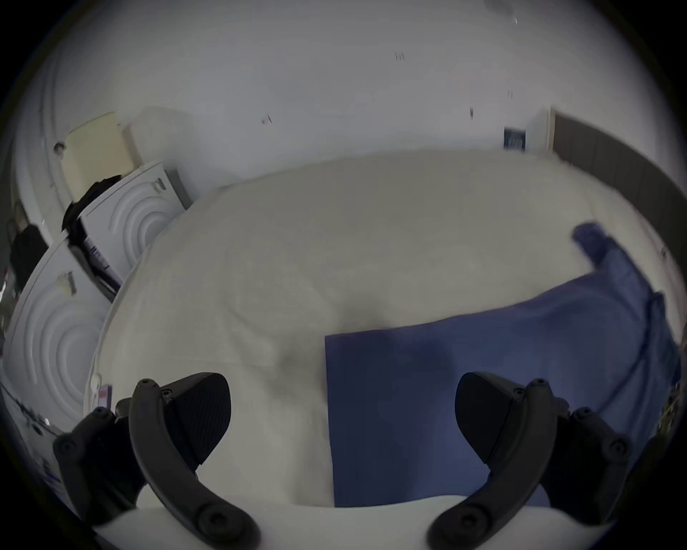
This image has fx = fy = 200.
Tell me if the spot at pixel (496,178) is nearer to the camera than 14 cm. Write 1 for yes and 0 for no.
0
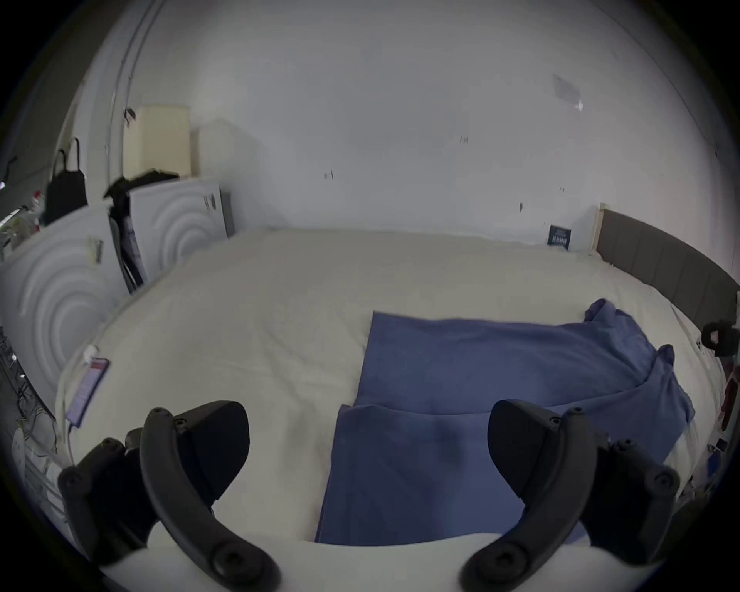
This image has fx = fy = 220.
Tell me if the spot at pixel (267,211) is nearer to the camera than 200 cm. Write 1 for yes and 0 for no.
1
